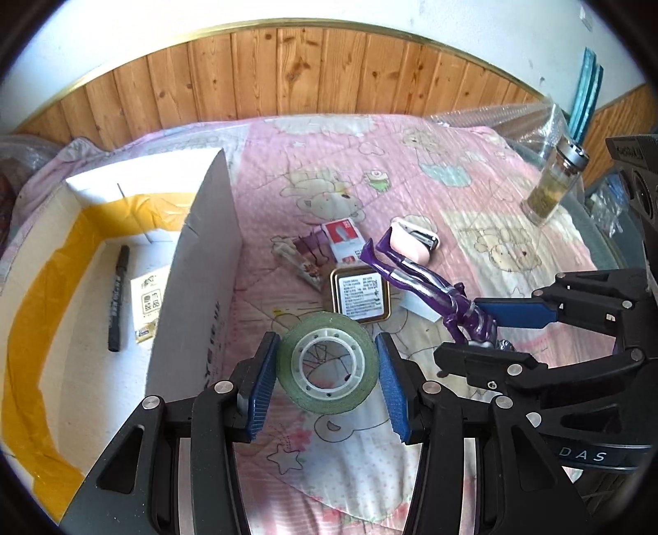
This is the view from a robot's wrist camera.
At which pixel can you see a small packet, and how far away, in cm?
(x=298, y=264), 27.7 centimeters
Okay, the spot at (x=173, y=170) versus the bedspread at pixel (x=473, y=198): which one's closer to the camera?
The spot at (x=173, y=170)
